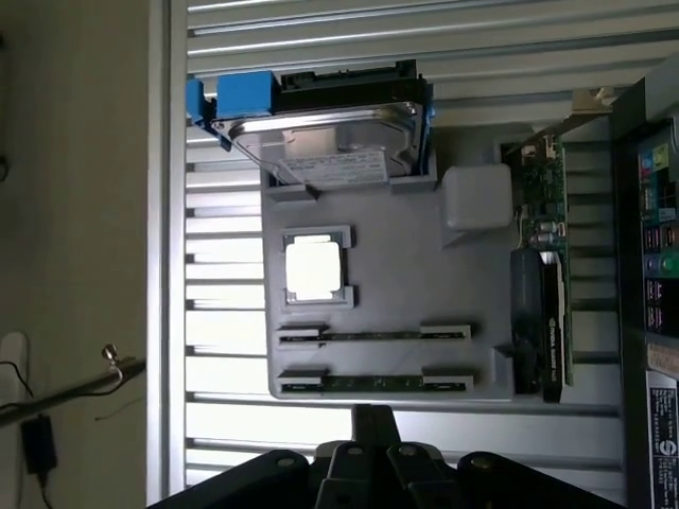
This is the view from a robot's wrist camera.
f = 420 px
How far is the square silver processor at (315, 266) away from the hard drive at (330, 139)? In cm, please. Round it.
13 cm
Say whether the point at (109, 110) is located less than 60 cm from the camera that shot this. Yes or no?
no
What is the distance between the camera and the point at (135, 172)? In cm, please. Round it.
130 cm
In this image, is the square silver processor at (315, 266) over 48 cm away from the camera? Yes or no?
no
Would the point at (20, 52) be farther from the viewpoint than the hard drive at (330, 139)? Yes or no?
yes
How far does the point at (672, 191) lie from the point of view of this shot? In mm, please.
259 mm
